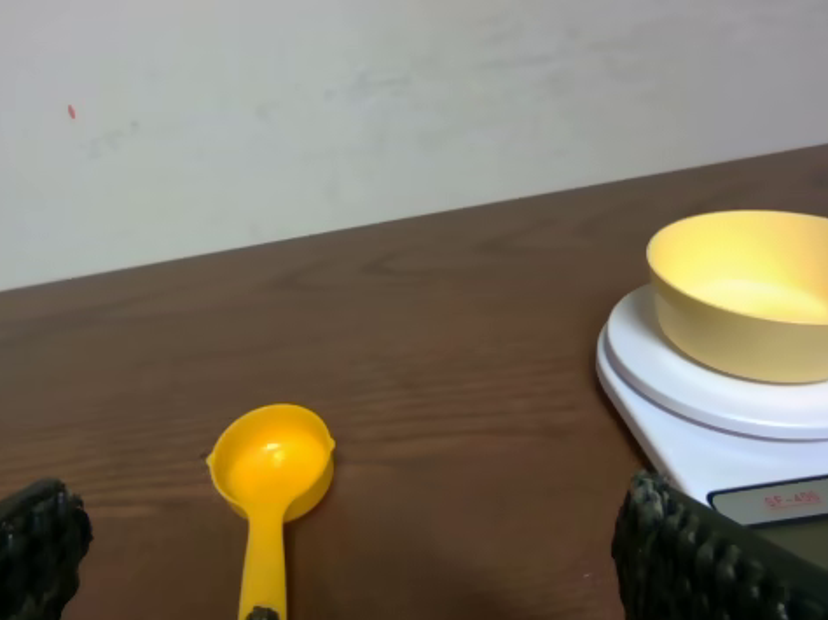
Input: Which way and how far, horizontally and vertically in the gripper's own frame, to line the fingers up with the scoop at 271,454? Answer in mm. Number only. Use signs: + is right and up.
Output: -46, -138
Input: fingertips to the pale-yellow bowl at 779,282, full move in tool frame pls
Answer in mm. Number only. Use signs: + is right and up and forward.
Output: 246, -54, 231
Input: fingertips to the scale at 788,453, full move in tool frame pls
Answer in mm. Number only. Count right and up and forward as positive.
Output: 198, -97, 132
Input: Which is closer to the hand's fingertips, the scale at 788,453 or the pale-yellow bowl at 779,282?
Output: scale
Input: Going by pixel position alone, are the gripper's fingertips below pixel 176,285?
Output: yes
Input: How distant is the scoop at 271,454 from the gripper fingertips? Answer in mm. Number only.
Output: 231
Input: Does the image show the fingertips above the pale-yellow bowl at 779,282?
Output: no
